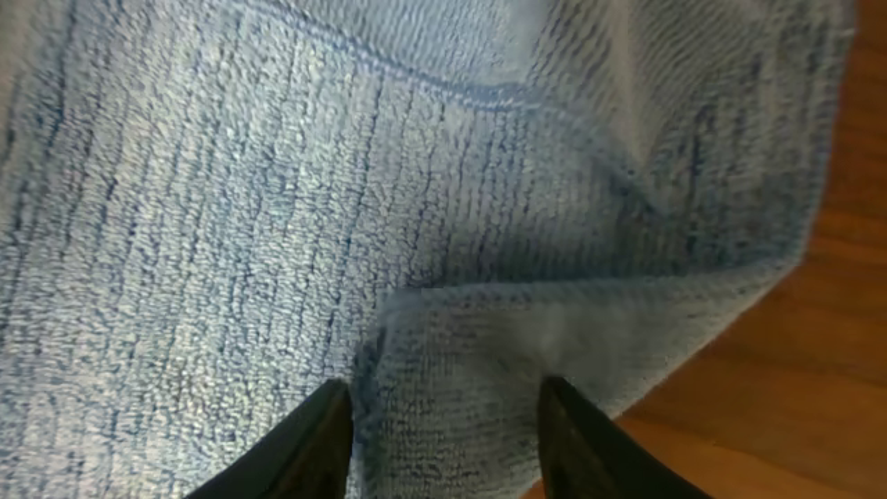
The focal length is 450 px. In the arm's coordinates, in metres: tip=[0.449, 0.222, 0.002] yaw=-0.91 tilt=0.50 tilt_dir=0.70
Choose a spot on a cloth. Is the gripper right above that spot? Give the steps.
Cloth: at (555, 340)
Spot straight below the gripper: (439, 404)
Gap right in the picture ≈ 0.026 m
Gap up in the picture ≈ 0.015 m
Picture right, in the arm's axes = (cos(yaw), sin(yaw)) = (cos(-0.91), sin(-0.91)) = (0.614, -0.790)
Picture up, in the arm's axes = (-sin(yaw), cos(yaw)) = (0.790, 0.614)
Move = gap right * picture right + gap up * picture up = 0.026 * (0.614, -0.790) + 0.015 * (0.790, 0.614) = (0.028, -0.011) m
New position = tip + move = (0.449, 0.222) + (0.028, -0.011) = (0.477, 0.211) m
Length of the move = sqrt(0.028^2 + (-0.011)^2) = 0.030 m
Lined up (within 0.02 m)? 0.030 >= 0.02, so no
